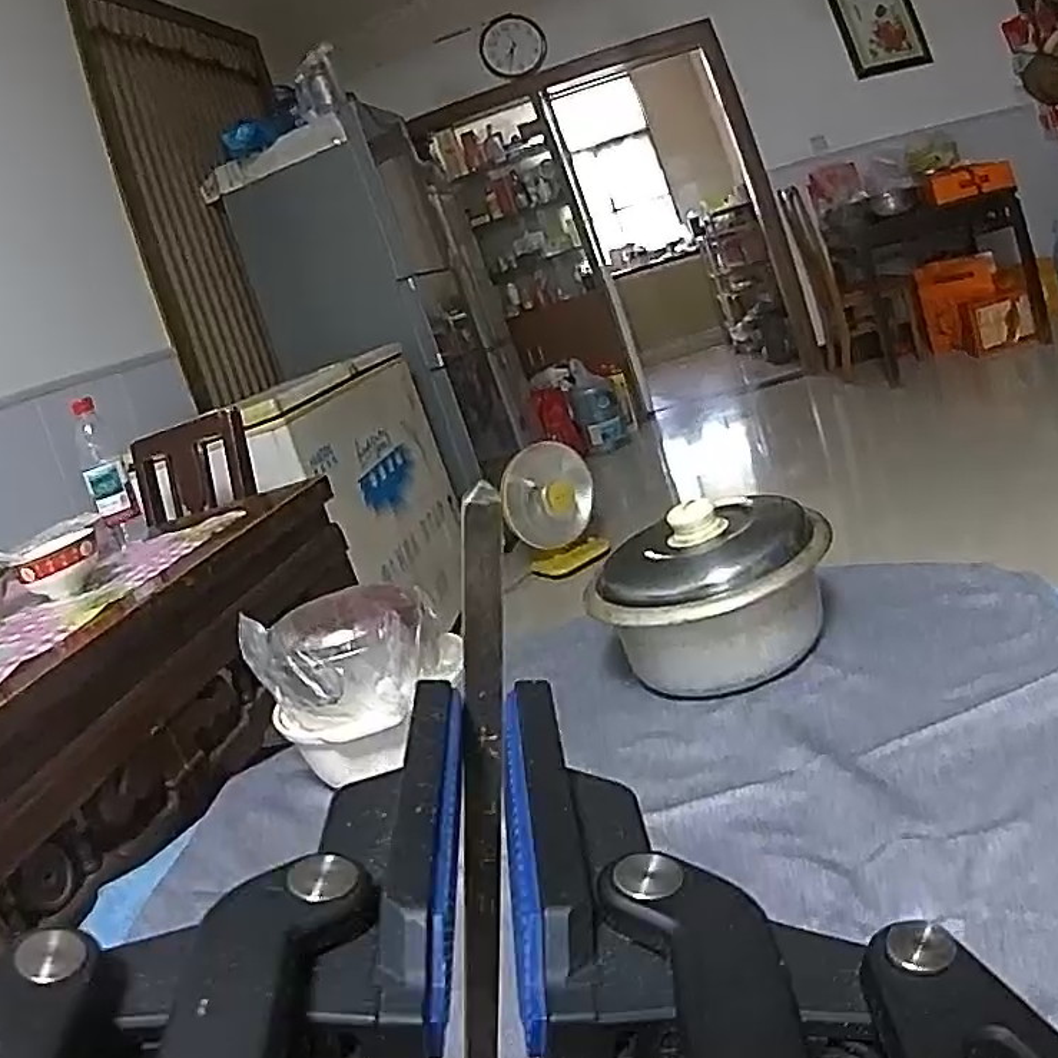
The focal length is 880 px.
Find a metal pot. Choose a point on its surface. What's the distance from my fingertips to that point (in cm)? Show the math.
Where the fingertips would meet: at (477, 718), depth ≈ 12.9 cm
Metal pot: at (713, 599), depth ≈ 65.8 cm
Ahead = object depth - fingertip depth = 65.8 - 12.9 = 52.9 cm
Right of the fingertips ≈ 18.7 cm
Down from the fingertips ≈ 5.9 cm
Distance = sqrt(ahead^2 + right^2 + down^2) = sqrt(52.9^2 + 18.7^2 + 5.9^2) = 56.4 cm
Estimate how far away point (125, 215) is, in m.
2.683
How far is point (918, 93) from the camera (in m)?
4.059
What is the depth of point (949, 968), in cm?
6.2
